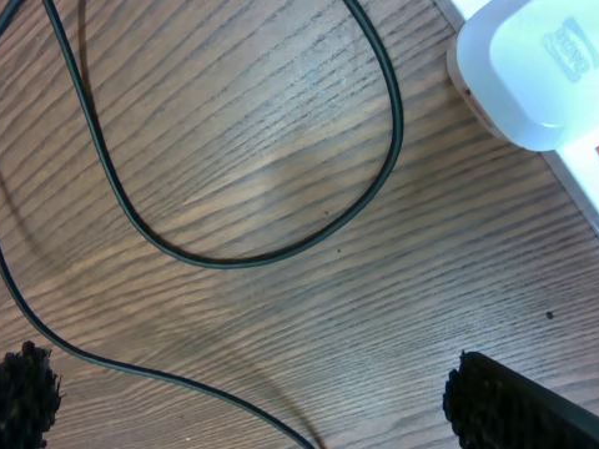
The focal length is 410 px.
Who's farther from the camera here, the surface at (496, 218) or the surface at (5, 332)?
the surface at (5, 332)
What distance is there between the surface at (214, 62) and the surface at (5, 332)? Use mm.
249 mm
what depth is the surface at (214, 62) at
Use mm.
195 mm
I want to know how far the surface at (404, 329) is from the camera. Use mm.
219 mm
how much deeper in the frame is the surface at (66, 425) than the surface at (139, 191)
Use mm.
70 mm
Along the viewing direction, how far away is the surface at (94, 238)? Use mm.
238 mm
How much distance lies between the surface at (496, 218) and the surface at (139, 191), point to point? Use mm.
184 mm
